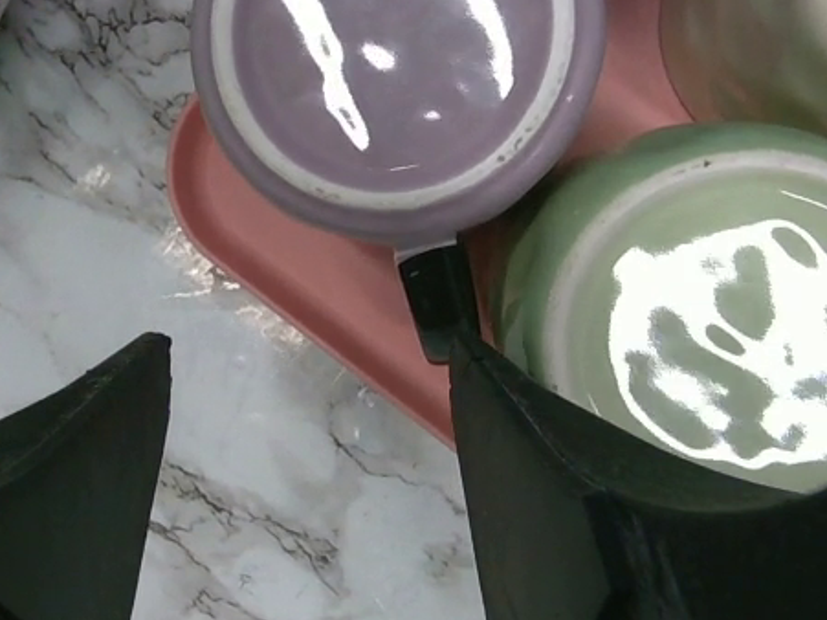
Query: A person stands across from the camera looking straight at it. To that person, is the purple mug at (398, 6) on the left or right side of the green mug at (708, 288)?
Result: right
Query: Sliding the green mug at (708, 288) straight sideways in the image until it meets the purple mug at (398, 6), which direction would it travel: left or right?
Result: left
